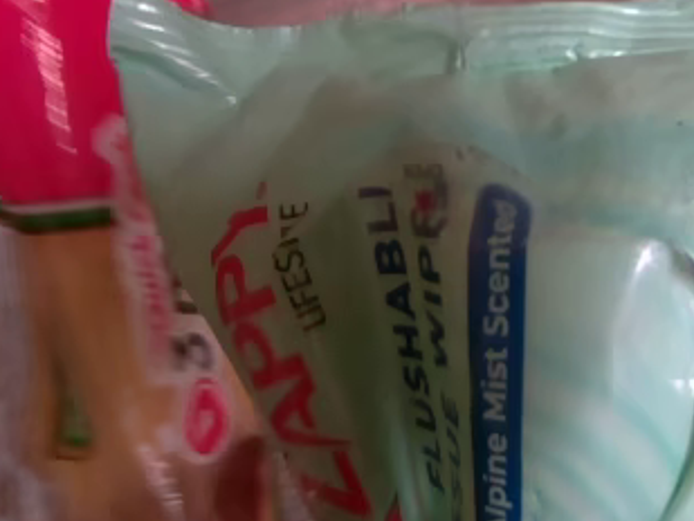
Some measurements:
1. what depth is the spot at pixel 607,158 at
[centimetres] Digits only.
7.7
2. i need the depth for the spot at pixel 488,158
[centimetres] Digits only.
7.9
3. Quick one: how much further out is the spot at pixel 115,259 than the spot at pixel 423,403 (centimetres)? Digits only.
8.3
